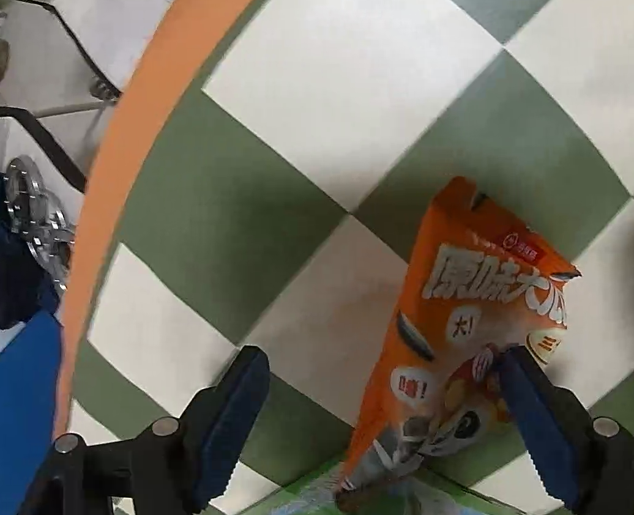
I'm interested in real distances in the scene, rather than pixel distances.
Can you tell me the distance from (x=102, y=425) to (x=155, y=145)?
0.209m

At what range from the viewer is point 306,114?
0.121 metres

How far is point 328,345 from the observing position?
0.496ft

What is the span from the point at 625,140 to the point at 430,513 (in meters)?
0.178

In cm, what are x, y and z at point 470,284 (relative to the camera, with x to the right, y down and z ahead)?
(4.3, 0.8, 10.1)

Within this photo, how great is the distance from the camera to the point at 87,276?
0.572 feet

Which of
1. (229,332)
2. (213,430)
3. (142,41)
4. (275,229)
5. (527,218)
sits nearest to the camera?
(213,430)

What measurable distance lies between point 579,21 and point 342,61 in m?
0.085

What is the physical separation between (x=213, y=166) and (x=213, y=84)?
0.031m

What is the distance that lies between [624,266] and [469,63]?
100 millimetres

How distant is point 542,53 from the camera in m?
0.094

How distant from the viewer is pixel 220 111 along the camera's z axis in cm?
12.7

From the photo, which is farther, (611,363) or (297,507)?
(297,507)

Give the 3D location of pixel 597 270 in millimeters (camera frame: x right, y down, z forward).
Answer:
(107, 6, 115)

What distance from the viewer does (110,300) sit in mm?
173

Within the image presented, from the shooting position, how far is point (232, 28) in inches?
4.51

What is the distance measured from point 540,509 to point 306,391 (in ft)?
0.579

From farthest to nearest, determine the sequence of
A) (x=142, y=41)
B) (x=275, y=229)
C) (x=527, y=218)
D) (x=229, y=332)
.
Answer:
(x=142, y=41), (x=229, y=332), (x=275, y=229), (x=527, y=218)

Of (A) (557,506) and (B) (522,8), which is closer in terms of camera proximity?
(B) (522,8)

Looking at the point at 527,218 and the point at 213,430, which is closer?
the point at 213,430

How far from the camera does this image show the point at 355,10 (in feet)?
0.341

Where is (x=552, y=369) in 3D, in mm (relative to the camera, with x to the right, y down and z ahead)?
(99, 50, 134)

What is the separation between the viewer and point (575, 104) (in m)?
0.097
